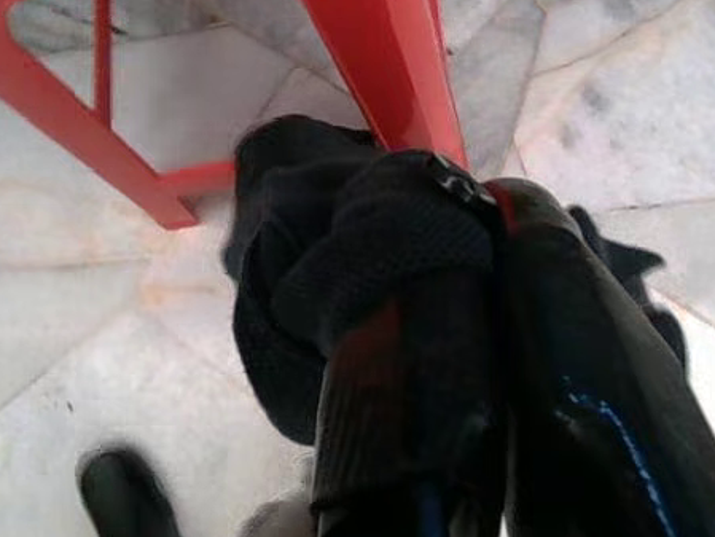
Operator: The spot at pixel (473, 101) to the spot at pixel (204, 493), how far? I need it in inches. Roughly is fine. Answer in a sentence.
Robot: It comes to 19 in.
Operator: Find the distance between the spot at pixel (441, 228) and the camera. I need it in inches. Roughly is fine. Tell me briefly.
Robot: Depth: 3 in.
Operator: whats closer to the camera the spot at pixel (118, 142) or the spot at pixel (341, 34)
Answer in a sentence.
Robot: That's the spot at pixel (341, 34).
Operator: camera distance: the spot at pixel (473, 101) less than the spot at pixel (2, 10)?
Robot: no
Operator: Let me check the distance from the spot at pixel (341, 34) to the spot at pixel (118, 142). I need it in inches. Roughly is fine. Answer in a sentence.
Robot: I'd say 9 in.
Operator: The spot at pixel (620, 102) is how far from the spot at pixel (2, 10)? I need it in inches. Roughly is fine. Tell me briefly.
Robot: Approximately 22 in.
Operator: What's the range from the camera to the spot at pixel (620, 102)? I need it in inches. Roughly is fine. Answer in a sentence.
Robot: I'd estimate 25 in.
